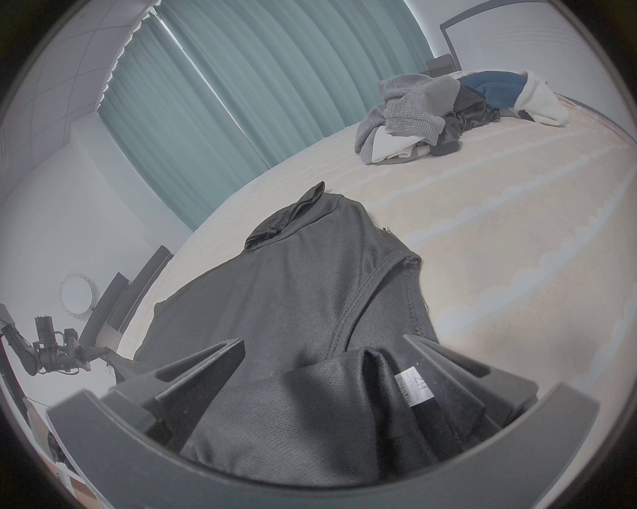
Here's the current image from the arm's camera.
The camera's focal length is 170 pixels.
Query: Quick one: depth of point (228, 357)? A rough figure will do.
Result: Maybe 7 cm.
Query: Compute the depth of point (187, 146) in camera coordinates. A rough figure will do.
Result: 133 cm, roughly.
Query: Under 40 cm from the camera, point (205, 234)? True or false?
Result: false
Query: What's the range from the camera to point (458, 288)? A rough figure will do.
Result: Depth: 9 cm.
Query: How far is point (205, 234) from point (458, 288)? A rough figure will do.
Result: The distance is about 86 cm.
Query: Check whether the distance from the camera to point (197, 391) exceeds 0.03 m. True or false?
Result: true
